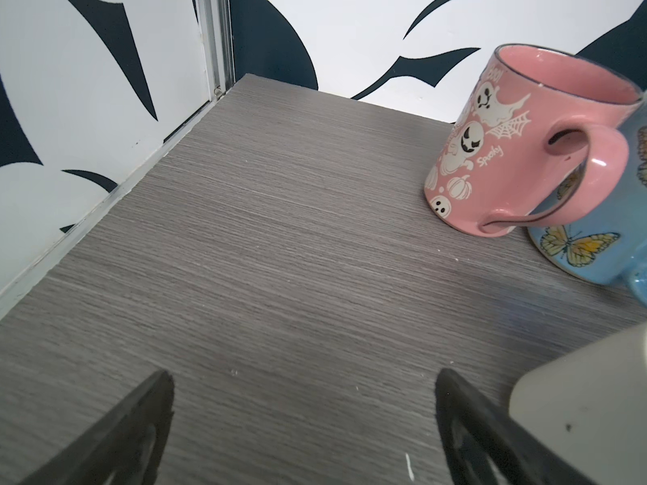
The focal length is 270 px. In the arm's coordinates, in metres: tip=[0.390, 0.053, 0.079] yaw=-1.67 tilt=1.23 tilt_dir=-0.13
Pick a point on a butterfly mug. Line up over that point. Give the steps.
Butterfly mug: pixel (620, 245)
Spot straight below the gripper: (285, 429)
Error right in the image ≈ 0.231 m
Error up in the image ≈ 0.095 m
Image right, in the arm's axes = (cos(yaw), sin(yaw)) = (cos(-1.67), sin(-1.67)) = (-0.099, -0.995)
Image up, in the arm's axes = (-sin(yaw), cos(yaw)) = (0.995, -0.099)
Move = error right · image right + error up · image up = 0.231 · (-0.099, -0.995) + 0.095 · (0.995, -0.099) = (0.072, -0.239) m
Target = tip + move = (0.390, 0.053) + (0.072, -0.239) = (0.462, -0.186) m
Distance to move = √(0.072² + (-0.239)²) = 0.250 m
Lined up before the move (within 0.02 m)? 0.250 ≥ 0.02, so no
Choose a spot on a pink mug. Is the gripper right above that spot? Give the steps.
Pink mug: pixel (548, 106)
Spot straight below the gripper: (285, 429)
Error right in the image ≈ 0.142 m
Error up in the image ≈ 0.131 m
Image right, in the arm's axes = (cos(yaw), sin(yaw)) = (cos(-1.67), sin(-1.67)) = (-0.099, -0.995)
Image up, in the arm's axes = (-sin(yaw), cos(yaw)) = (0.995, -0.099)
Move = error right · image right + error up · image up = 0.142 · (-0.099, -0.995) + 0.131 · (0.995, -0.099) = (0.116, -0.154) m
Target = tip + move = (0.390, 0.053) + (0.116, -0.154) = (0.506, -0.101) m
Distance to move = √(0.116² + (-0.154)²) = 0.193 m
Lined up (within 0.02 m)? 0.193 ≥ 0.02, so no
